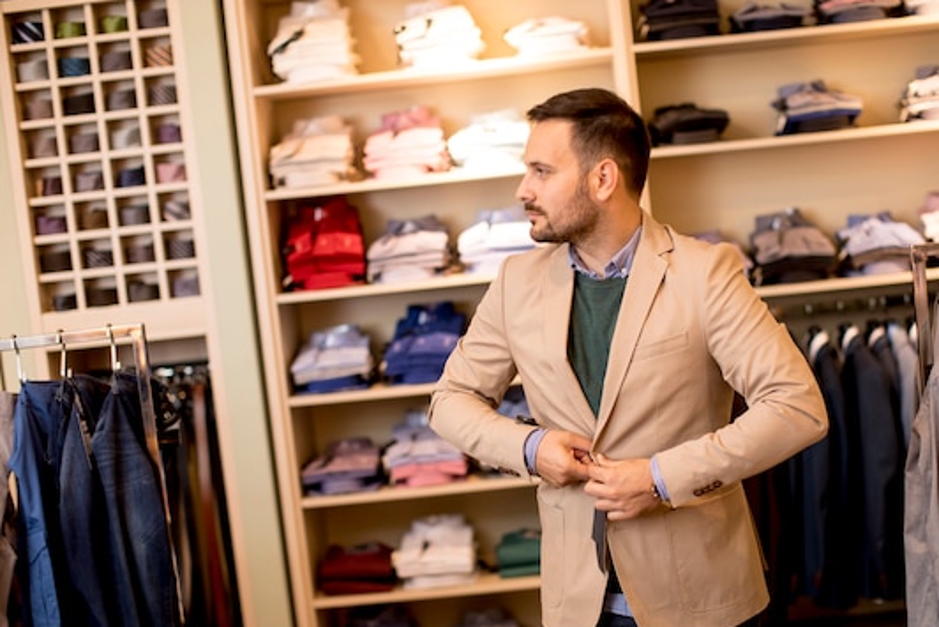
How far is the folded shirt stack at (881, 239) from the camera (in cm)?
379.3
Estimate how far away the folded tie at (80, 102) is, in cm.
376.0
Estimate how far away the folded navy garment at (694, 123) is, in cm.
378.3
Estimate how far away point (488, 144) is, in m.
3.762
